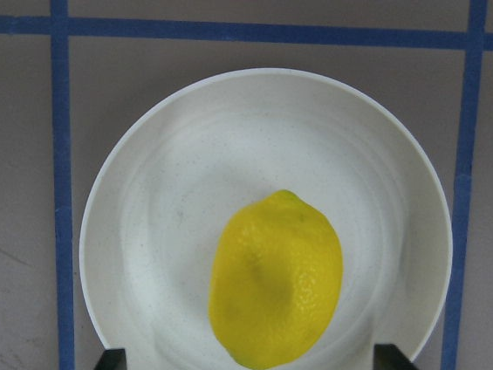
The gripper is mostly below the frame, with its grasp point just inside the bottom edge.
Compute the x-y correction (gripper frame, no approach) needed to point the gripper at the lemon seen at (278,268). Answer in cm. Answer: It's 1.5cm to the right and 3.0cm up in the gripper's frame.
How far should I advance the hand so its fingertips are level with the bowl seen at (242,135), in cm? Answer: About 7.9cm.
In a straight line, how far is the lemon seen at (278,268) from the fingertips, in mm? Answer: That's about 39mm.
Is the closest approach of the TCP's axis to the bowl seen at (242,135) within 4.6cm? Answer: no
